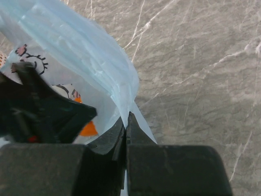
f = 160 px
less depth (the cartoon-printed plastic bag at (82,45) vs pixel (157,101)) - The cartoon-printed plastic bag at (82,45)
measured depth of pixel (128,56) - 35.3 centimeters
pixel (21,99) range from camera - 15.0 centimeters
proximity winner pixel (205,89) vs pixel (6,106) - Pixel (6,106)
pixel (235,134) depth estimate - 22.6 centimeters
camera range to pixel (233,110) - 23.7 centimeters
